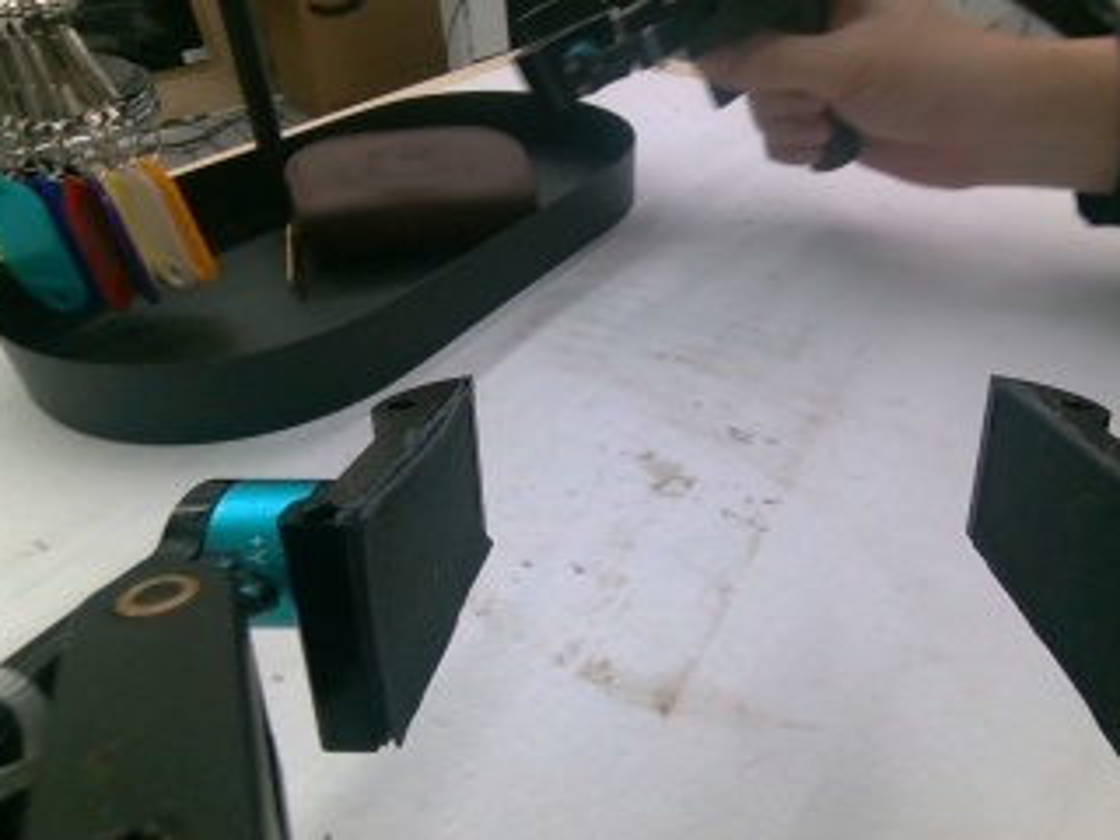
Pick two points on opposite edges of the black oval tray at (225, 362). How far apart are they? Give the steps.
True span ~ 24.7 cm
Edge pixels: (21, 378), (630, 157)
Span in pixels = sqrt((630 - 21)**2 + (378 - 157)**2) = 648 px
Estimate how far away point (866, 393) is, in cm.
26.8
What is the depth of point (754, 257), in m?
0.35
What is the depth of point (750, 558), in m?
0.21
